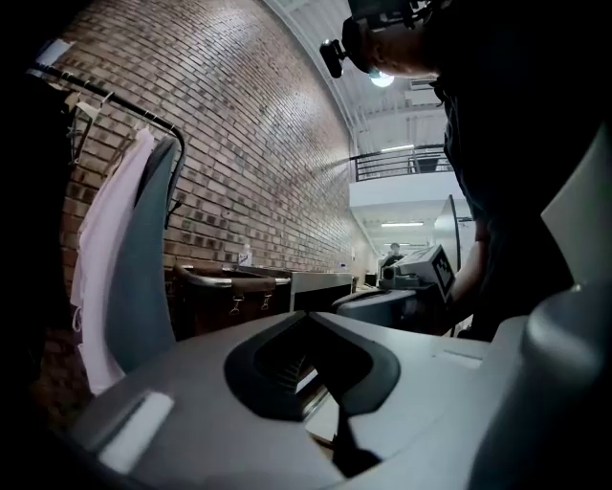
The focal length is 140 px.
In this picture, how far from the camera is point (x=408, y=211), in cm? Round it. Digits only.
289
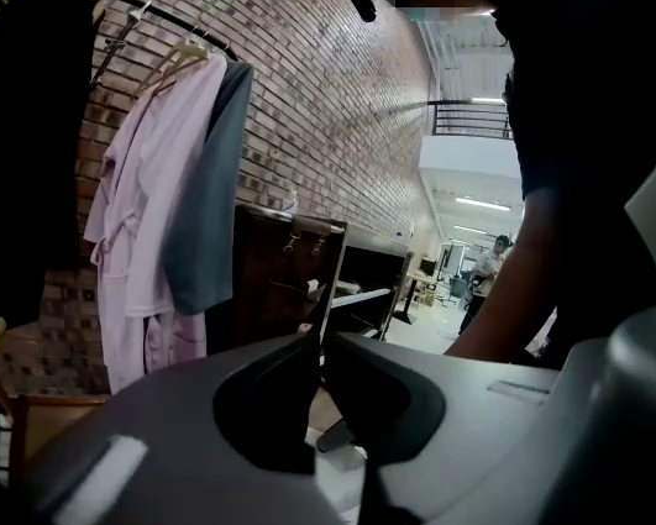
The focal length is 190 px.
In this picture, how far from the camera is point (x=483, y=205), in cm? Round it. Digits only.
341
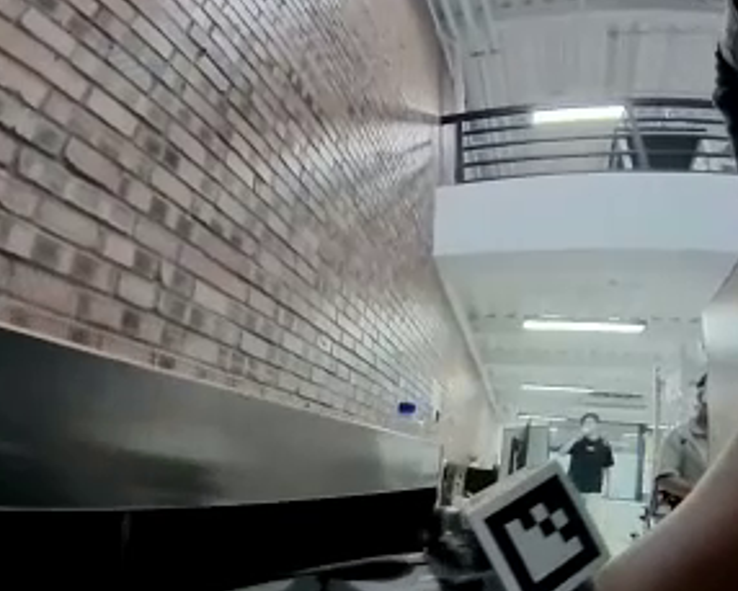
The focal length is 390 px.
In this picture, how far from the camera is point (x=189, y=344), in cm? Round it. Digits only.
79
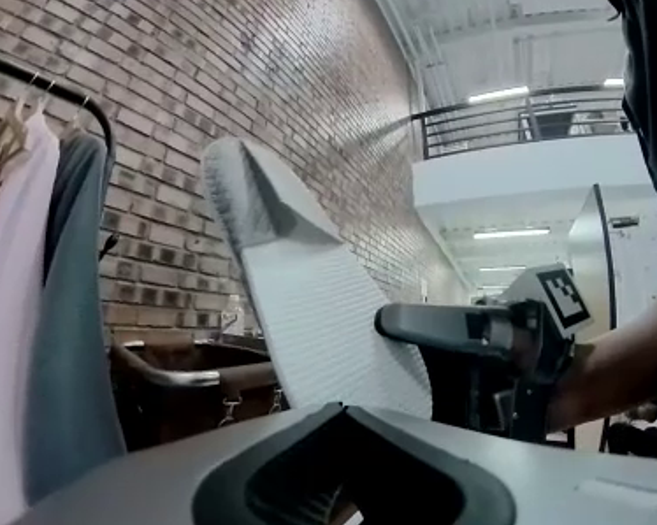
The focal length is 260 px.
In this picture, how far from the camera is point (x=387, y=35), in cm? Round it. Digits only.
307
